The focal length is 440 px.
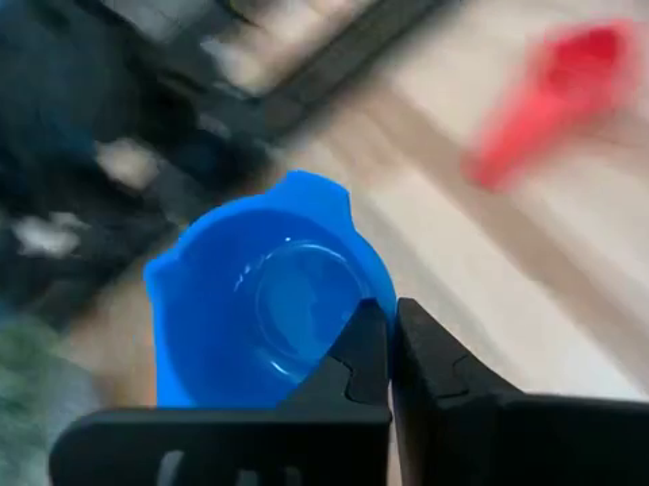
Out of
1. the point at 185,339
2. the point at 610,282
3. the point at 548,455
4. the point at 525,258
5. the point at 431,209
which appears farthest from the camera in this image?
the point at 431,209

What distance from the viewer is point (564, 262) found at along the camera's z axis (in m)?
0.270

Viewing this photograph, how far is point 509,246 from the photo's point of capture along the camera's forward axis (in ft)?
0.950

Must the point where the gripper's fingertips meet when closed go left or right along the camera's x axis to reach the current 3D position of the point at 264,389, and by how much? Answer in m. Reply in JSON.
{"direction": "left", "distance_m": 0.030}

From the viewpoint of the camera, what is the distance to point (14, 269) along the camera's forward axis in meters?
0.388

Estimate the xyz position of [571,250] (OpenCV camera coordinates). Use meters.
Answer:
(0.156, 0.005, 0.271)

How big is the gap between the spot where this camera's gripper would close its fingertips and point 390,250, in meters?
0.220

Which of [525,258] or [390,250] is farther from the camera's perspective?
[390,250]

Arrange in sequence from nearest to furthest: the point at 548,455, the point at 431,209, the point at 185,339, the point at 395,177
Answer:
1. the point at 548,455
2. the point at 185,339
3. the point at 431,209
4. the point at 395,177

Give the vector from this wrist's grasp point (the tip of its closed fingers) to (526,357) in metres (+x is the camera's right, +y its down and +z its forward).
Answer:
(0.108, 0.049, 0.149)

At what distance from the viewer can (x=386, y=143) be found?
0.369 meters

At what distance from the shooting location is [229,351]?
5.04 inches

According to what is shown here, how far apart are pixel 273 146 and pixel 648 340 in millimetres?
320

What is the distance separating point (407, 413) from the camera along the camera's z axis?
75mm

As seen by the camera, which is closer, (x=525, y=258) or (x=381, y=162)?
(x=525, y=258)

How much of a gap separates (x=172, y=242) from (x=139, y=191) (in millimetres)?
57

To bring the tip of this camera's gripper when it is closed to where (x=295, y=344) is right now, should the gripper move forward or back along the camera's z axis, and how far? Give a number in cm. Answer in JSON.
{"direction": "forward", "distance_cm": 2.3}

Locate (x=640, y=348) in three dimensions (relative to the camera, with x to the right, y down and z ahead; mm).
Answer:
(175, 59, 235)

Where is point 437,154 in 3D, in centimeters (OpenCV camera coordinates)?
(8.9, -7.0, 34.3)

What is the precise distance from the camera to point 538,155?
12.05 inches

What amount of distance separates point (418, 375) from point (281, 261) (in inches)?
2.83

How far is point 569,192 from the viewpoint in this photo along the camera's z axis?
287mm

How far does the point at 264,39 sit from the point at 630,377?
0.468 meters

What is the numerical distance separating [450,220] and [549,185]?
2.73 inches

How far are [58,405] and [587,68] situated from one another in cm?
45.7

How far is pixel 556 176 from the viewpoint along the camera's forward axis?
29.5cm
